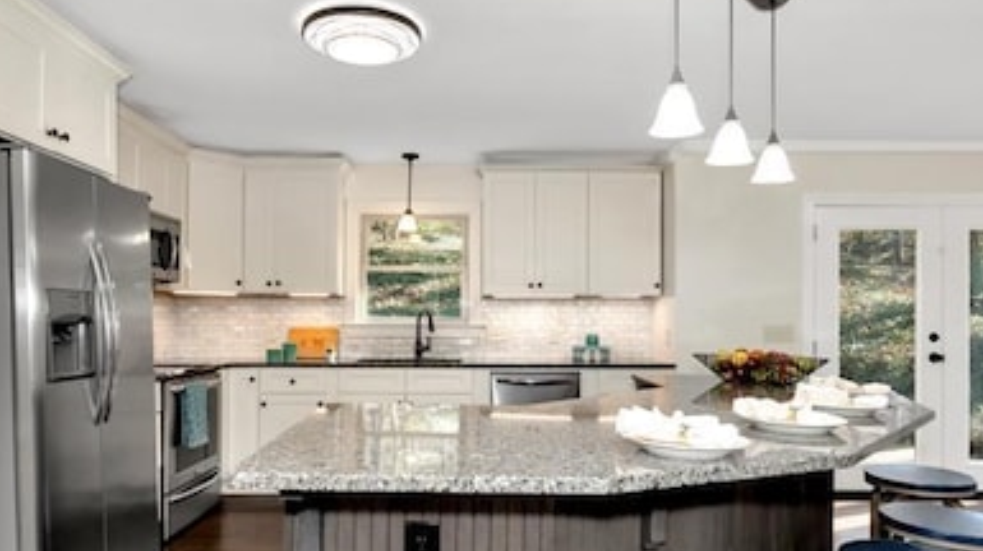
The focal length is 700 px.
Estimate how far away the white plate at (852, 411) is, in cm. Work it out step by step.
Edge pixels: (812, 408), (878, 411)
True size ≈ 20.6 cm
Apparent size = sqrt((878 - 812)^2 + (411 - 408)^2) = 66 px
Depth = focal length * true size / apparent size = 700 * 20.6 / 66 = 218.5 cm
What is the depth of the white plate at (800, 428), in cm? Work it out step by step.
Edge pixels: (745, 427), (847, 426)
True size ≈ 26.5 cm
Apparent size = sqrt((847 - 745)^2 + (427 - 426)^2) = 102 px
Depth = focal length * true size / apparent size = 700 * 26.5 / 102 = 181.9 cm
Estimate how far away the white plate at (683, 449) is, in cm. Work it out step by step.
Edge pixels: (638, 448), (746, 450)
True size ≈ 23.0 cm
Apparent size = sqrt((746 - 638)^2 + (450 - 448)^2) = 108 px
Depth = focal length * true size / apparent size = 700 * 23.0 / 108 = 149.1 cm
